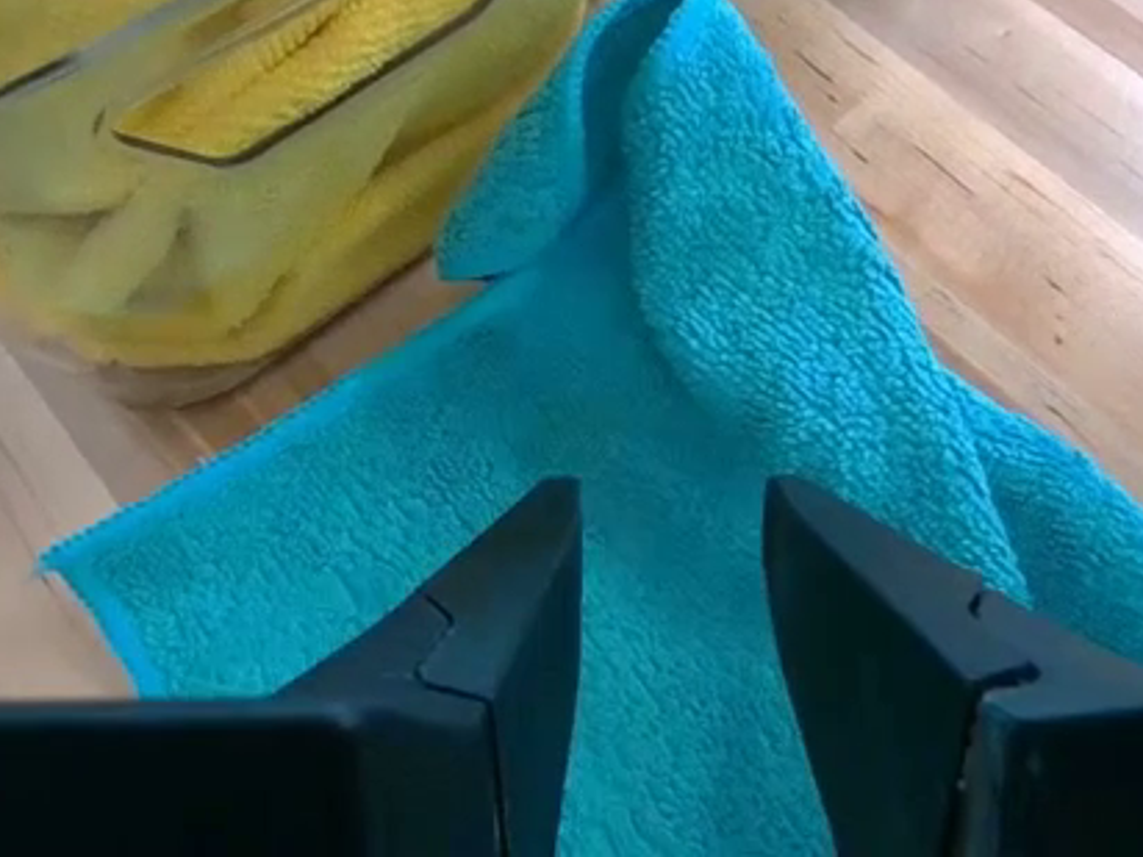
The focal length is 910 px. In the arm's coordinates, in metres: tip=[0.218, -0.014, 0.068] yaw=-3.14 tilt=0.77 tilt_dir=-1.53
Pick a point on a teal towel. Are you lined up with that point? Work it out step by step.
Teal towel: at (764, 386)
Where the gripper would land if it went straight down: (664, 619)
Gap right in the picture ≈ 0.020 m
Gap up in the picture ≈ 0.042 m
Picture right, in the arm's axes = (cos(yaw), sin(yaw)) = (cos(-3.14), sin(-3.14)) = (-1.000, -0.002)
Picture up, in the arm's axes = (-sin(yaw), cos(yaw)) = (0.002, -1.000)
Move = gap right × picture right + gap up × picture up = 0.020 × (-1.000, -0.002) + 0.042 × (0.002, -1.000) = (-0.020, -0.042) m
New position = tip + move = (0.218, -0.014) + (-0.020, -0.042) = (0.198, -0.056) m
Length of the move = √((-0.020)² + (-0.042)²) = 0.047 m
Lined up (within 0.02 m)? 0.047 ≥ 0.02, so no
